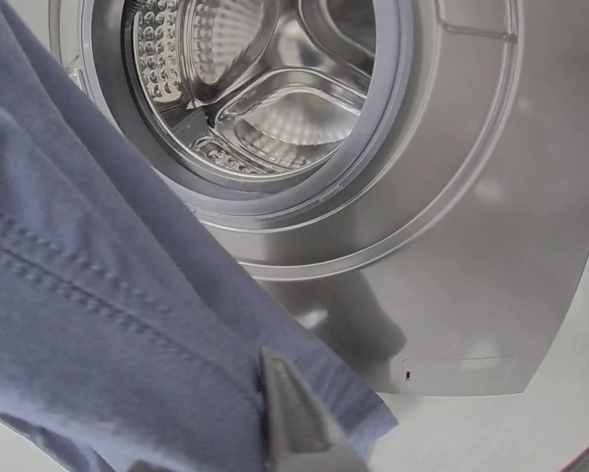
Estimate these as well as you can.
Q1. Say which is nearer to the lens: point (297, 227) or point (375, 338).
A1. Looking at point (297, 227) and point (375, 338), what sits nearer the lens is point (297, 227).

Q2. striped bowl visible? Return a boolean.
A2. false

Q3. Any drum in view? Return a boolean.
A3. true

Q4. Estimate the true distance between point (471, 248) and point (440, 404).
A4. The distance separating point (471, 248) and point (440, 404) is roughly 27cm.

